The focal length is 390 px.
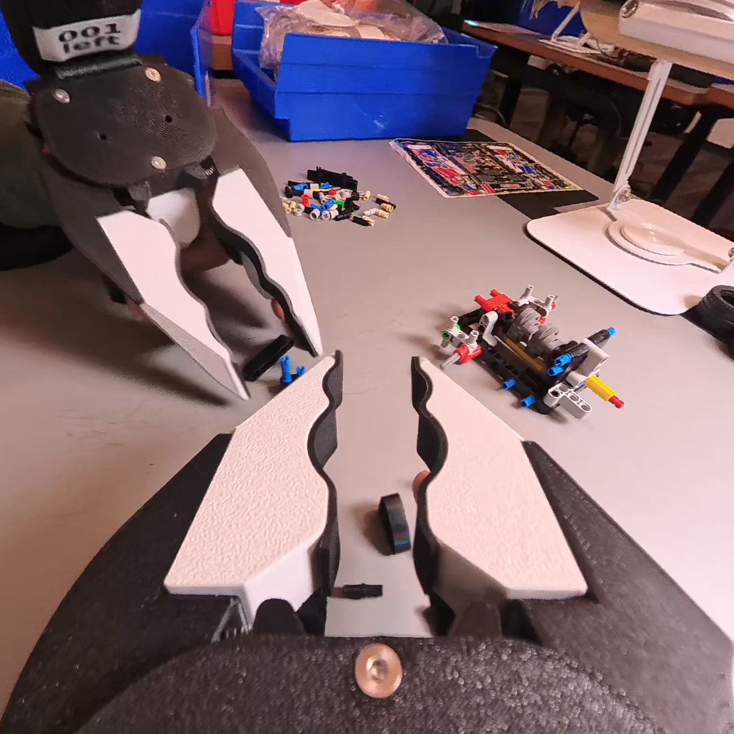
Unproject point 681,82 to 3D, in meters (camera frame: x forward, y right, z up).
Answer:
(1.392, 1.083, 0.964)

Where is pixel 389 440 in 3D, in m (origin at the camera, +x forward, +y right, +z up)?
(0.210, 0.013, -0.041)

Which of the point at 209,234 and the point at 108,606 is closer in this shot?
the point at 108,606

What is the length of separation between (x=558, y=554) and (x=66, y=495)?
0.200m

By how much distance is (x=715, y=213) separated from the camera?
5.234ft

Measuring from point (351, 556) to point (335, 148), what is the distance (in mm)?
496

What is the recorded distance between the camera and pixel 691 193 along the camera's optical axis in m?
2.299

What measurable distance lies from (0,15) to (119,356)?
48.1cm

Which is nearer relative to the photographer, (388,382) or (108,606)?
(108,606)

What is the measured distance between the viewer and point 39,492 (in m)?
0.175

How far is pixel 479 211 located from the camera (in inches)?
16.96

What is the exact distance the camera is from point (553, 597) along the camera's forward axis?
0.058 metres

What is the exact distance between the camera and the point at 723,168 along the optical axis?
2.750 metres

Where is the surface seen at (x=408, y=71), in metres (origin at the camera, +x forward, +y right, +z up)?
(0.503, 0.052, 0.352)

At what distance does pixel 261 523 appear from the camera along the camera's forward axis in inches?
2.82

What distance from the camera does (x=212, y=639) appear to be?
0.054 m

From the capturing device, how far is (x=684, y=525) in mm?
188

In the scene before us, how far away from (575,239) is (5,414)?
460 millimetres

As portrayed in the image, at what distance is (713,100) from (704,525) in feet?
5.278

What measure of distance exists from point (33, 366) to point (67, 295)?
65mm
